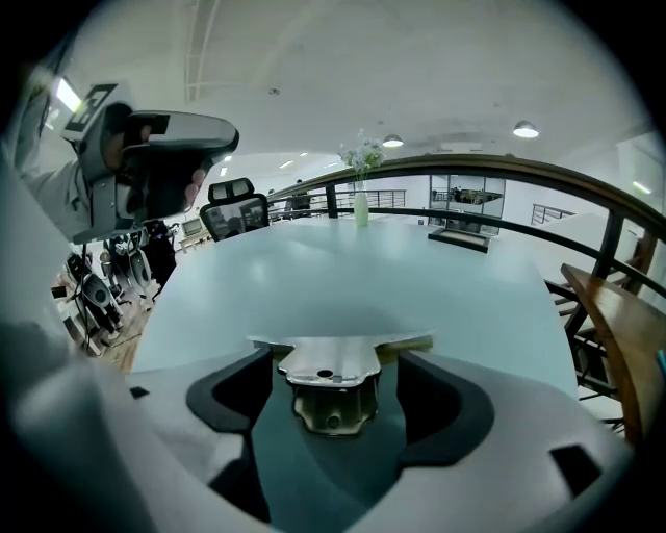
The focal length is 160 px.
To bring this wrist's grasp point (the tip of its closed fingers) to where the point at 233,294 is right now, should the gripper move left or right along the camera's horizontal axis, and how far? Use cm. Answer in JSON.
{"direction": "left", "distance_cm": 15.0}

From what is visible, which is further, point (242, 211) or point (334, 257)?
point (242, 211)

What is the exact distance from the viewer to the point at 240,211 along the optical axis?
108.5 centimetres

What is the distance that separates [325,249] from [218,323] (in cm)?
26.9

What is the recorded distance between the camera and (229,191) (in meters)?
1.020

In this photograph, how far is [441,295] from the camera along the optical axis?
16.6cm

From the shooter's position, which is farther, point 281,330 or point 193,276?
point 193,276

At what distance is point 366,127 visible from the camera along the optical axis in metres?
3.261

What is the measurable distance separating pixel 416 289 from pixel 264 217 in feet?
4.241

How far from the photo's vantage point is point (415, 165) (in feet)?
1.699

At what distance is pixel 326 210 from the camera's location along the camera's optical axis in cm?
107.7

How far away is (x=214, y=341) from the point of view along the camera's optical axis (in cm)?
13.4

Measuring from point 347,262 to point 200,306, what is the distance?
0.257m

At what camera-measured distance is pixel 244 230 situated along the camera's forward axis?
1112 mm

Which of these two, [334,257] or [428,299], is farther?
[334,257]

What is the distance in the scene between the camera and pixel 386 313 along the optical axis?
15.4 cm

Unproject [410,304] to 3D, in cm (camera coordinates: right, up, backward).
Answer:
(8.7, -3.7, -16.1)

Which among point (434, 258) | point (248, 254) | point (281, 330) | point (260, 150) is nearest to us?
point (281, 330)

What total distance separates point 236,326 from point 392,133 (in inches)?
228.54

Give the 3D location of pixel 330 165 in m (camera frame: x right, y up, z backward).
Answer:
(-0.074, 4.140, -5.439)

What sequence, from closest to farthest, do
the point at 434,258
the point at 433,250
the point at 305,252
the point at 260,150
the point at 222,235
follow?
the point at 434,258, the point at 433,250, the point at 305,252, the point at 222,235, the point at 260,150

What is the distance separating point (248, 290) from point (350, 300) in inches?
6.30

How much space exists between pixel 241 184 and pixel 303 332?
137.6 centimetres

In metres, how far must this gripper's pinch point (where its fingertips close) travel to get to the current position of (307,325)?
0.049

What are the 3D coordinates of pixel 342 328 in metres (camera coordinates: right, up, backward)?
(0.010, -0.055, -0.144)

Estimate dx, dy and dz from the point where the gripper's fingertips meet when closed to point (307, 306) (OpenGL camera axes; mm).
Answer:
(-22, 11, -74)
